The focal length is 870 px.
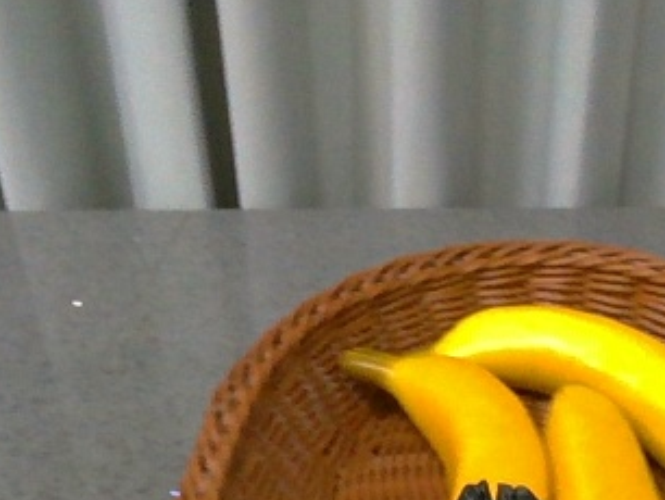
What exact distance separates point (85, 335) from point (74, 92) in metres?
0.237

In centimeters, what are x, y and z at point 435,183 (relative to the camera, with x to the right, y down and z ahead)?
(7.7, -4.8, 63.7)

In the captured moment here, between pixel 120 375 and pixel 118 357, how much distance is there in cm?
1.7

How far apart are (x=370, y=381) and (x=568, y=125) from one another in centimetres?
32.1

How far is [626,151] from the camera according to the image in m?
0.642

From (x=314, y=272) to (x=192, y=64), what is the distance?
17.7 cm

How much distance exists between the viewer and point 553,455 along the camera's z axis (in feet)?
1.059

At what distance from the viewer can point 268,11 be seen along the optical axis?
1.940 feet

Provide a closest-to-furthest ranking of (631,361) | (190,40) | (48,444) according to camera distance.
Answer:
1. (631,361)
2. (48,444)
3. (190,40)

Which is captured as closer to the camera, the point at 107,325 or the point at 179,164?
the point at 107,325

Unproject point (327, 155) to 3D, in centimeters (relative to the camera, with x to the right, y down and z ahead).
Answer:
(-0.3, -7.1, 66.4)

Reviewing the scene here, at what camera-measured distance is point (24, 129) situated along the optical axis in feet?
2.101

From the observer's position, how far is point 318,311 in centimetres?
37.8

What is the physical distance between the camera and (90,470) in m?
0.387

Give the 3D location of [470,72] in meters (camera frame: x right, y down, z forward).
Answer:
(0.099, -0.125, 0.619)

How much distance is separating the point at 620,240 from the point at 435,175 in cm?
14.0

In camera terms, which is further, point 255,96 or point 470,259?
point 255,96

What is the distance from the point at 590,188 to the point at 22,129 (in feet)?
1.358

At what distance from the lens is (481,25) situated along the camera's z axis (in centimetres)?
60.5

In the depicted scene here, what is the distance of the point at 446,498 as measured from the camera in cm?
34.2

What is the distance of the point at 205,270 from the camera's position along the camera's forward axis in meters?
0.555

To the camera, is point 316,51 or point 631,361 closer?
point 631,361

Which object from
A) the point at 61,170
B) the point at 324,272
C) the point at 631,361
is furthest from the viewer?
the point at 61,170
